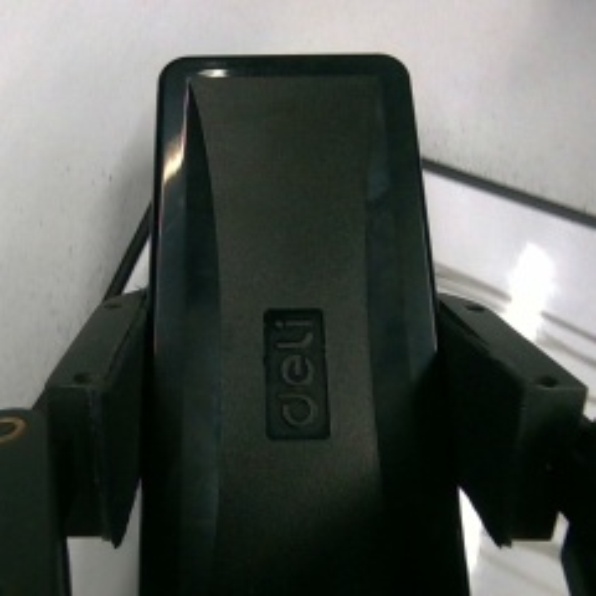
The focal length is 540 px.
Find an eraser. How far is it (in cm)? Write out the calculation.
Position in the image: (291, 324)
Edges: (151, 327), (432, 323)
Size in pixels = sqrt((432 - 151)^2 + (327 - 323)^2) = 281 px
True size: about 4.3 cm
Distance = focal length * true size / size in pixels = 540 * 4.3 / 281 = 8.3 cm
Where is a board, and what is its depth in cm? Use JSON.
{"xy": [582, 286], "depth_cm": 12.3}
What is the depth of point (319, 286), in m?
0.083
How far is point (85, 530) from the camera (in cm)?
6.8
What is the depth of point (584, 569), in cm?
6.0
